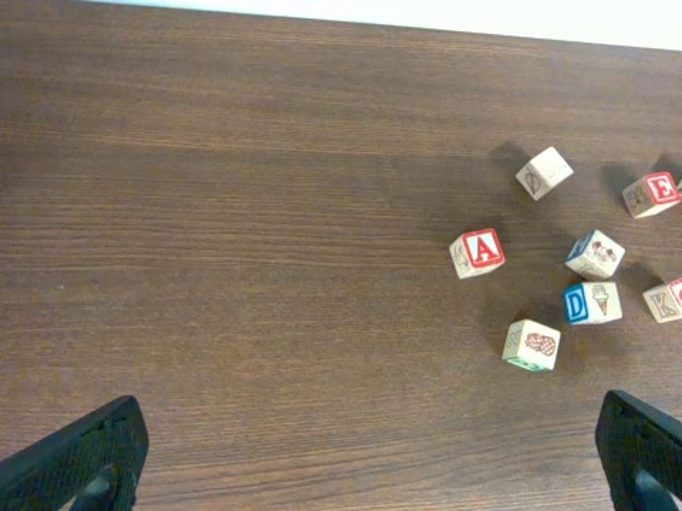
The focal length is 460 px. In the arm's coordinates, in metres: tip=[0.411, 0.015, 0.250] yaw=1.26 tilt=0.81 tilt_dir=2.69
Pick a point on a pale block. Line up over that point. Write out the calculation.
Pale block: pixel (533, 339)
Going straight down, the gripper lands at: (318, 419)
Offset right in the picture ≈ 0.161 m
Offset up in the picture ≈ 0.059 m
Picture right, in the arm's axes = (cos(yaw), sin(yaw)) = (cos(1.26), sin(1.26)) = (0.306, 0.952)
Picture up, in the arm's axes = (-sin(yaw), cos(yaw)) = (-0.952, 0.306)
Move = offset right × picture right + offset up × picture up = 0.161 × (0.306, 0.952) + 0.059 × (-0.952, 0.306) = (-0.007, 0.171) m
Goal = tip + move = (0.411, 0.015) + (-0.007, 0.171) = (0.404, 0.186) m
Length of the move = √((-0.007)² + 0.171²) = 0.171 m
Lined up already (within 0.02 m)? 0.171 ≥ 0.02, so no
